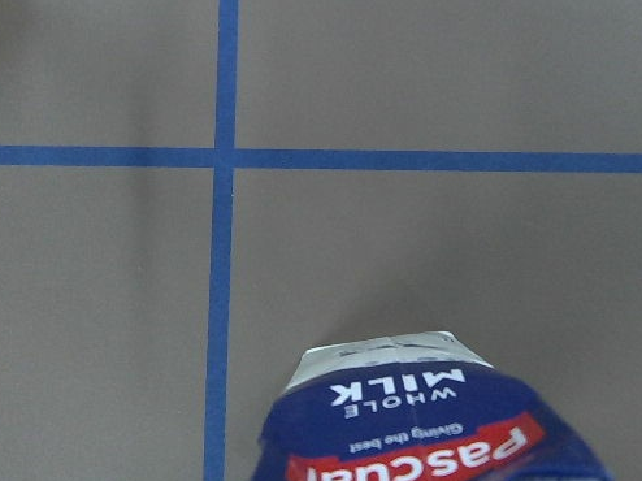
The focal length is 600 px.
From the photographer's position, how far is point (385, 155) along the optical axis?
0.989 feet

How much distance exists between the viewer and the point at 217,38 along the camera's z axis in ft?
1.02

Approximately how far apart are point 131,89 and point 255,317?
0.13m

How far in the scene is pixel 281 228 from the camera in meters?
0.30

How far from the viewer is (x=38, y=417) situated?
0.991 feet

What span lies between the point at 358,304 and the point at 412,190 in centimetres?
6.3

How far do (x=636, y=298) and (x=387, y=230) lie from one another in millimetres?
127

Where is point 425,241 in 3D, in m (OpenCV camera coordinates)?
(0.052, 0.000, 0.298)

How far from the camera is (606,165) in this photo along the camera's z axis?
0.29 metres

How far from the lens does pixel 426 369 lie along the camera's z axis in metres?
0.17

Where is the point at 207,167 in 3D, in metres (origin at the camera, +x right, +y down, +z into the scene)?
(-0.057, -0.037, 0.306)

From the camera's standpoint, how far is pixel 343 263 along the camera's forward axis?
0.30 metres

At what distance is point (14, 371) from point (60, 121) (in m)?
0.12

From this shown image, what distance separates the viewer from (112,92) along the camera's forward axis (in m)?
0.31

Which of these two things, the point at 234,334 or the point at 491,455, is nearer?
the point at 491,455

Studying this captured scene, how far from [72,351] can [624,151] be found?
0.955ft

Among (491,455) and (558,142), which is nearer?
(491,455)

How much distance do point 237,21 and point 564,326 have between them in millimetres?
225

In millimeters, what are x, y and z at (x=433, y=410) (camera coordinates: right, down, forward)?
(28, 42, 149)

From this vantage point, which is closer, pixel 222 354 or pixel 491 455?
pixel 491 455

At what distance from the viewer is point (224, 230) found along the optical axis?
0.30 m
